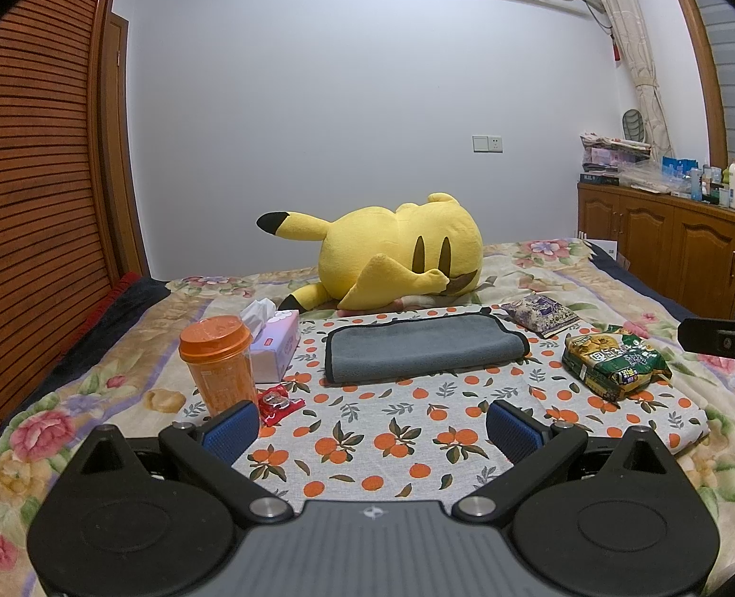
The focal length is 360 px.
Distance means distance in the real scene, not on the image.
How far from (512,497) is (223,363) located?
32.3 cm

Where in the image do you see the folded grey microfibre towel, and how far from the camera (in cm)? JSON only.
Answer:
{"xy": [422, 347], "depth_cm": 53.5}

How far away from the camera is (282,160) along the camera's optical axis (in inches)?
66.86

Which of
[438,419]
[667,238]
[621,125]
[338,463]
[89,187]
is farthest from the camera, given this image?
[621,125]

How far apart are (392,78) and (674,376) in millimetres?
1779

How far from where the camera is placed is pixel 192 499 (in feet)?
0.18

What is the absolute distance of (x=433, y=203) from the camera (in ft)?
2.72

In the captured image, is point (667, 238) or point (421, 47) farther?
point (421, 47)

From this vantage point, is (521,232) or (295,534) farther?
(521,232)

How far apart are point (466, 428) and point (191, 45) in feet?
7.22

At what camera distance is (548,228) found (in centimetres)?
187.7

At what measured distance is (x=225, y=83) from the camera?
1530mm

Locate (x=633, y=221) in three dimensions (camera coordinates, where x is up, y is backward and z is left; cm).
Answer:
(40.6, -134.6, -129.6)

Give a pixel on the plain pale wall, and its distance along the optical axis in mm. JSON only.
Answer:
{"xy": [353, 112], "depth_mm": 1640}

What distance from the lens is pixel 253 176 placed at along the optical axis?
1715 millimetres

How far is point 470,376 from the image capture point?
0.47 meters

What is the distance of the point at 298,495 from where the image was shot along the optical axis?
295mm

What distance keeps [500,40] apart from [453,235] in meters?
1.62

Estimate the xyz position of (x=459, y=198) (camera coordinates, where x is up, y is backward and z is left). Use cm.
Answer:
(54.6, -181.0, -49.0)
